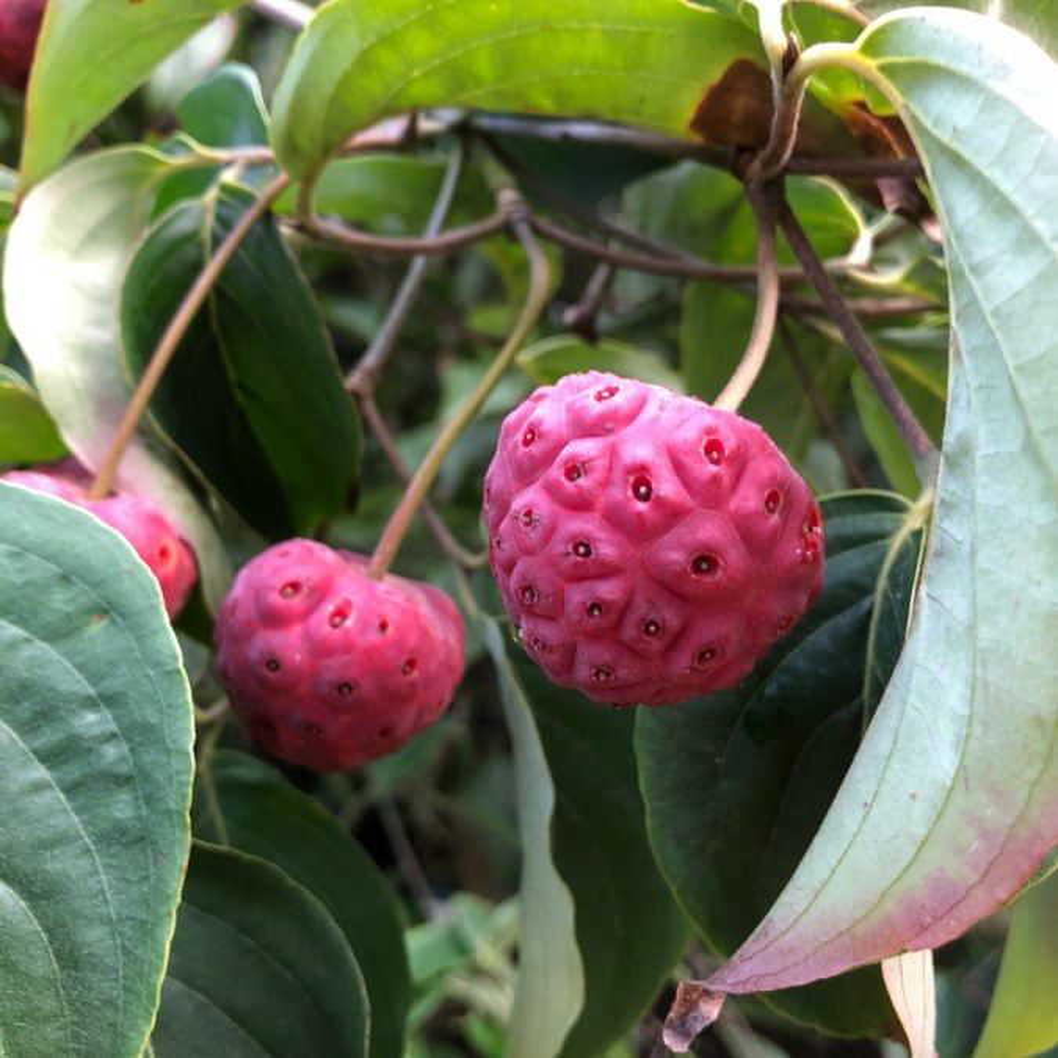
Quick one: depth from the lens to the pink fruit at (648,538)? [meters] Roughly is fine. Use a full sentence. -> Seen from the camera, the pink fruit at (648,538) lies at a depth of 0.14 m.
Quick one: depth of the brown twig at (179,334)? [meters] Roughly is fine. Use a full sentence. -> Seen from the camera, the brown twig at (179,334) lies at a depth of 0.17 m.
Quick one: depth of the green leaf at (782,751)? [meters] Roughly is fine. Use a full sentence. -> Seen from the camera, the green leaf at (782,751) lies at a depth of 0.15 m.
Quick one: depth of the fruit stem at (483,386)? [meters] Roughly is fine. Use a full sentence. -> Seen from the camera, the fruit stem at (483,386) lies at a depth of 0.17 m.
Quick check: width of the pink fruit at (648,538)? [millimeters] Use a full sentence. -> The width of the pink fruit at (648,538) is 25 mm.
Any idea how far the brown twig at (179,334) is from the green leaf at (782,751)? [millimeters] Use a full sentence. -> In the real scene, the brown twig at (179,334) and the green leaf at (782,751) are separated by 64 mm, point to point.
